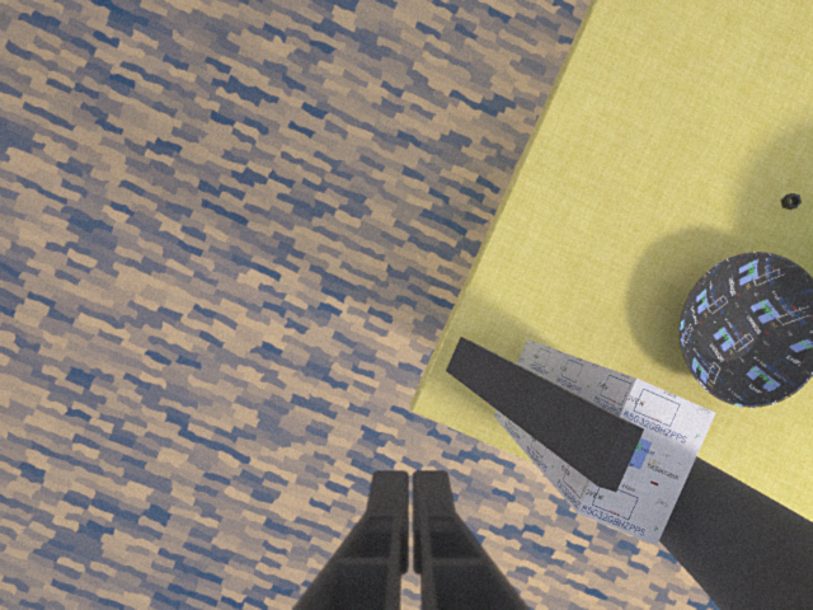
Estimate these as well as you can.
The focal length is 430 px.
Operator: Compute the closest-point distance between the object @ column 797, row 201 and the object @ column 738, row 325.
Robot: 77 mm
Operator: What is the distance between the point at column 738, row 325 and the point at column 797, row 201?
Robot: 156 mm
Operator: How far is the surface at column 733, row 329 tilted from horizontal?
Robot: 0 deg
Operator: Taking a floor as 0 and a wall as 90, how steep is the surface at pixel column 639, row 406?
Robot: 0 deg
